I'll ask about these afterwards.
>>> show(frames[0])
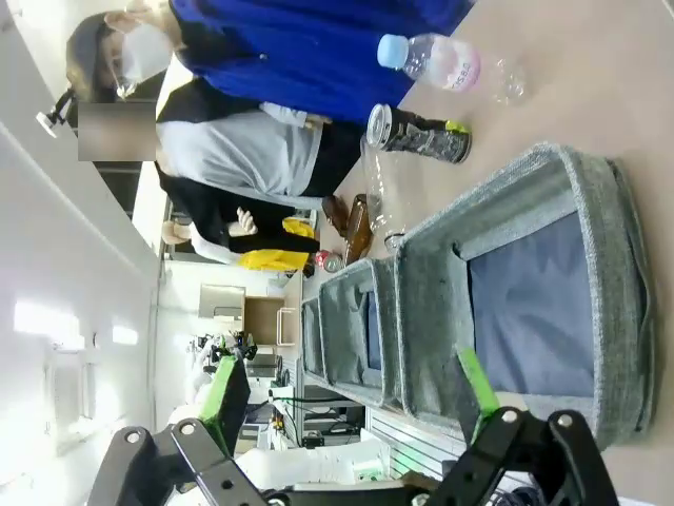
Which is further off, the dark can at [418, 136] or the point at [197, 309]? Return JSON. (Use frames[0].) {"estimate": "point at [197, 309]"}
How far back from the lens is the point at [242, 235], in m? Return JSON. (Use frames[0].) {"estimate_m": 1.34}
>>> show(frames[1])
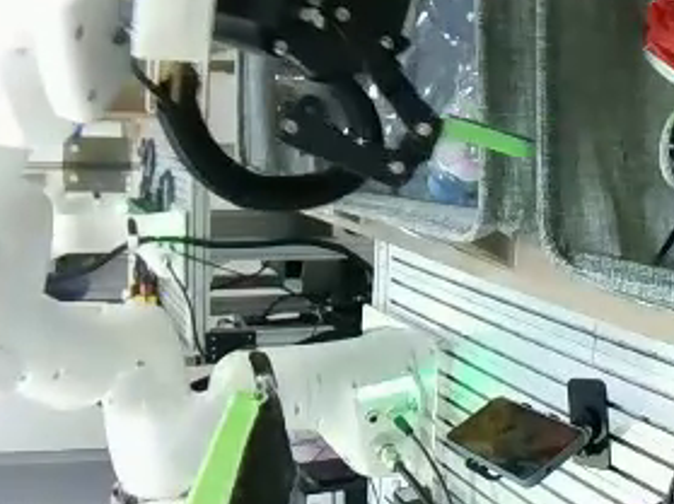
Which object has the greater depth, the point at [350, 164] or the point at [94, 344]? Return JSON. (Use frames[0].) {"estimate": "point at [94, 344]"}
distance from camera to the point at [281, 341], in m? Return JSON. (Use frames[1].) {"estimate_m": 2.57}
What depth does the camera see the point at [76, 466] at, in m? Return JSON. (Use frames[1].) {"estimate_m": 5.86}
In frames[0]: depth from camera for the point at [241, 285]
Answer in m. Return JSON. {"estimate_m": 5.89}
